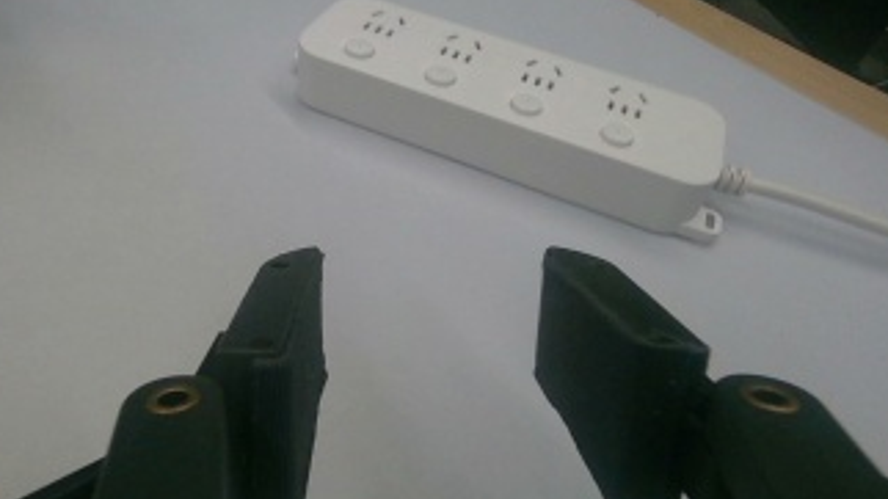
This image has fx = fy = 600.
Question: What size is the power strip along its longest edge, in centimetres?
Answer: 19.4 cm

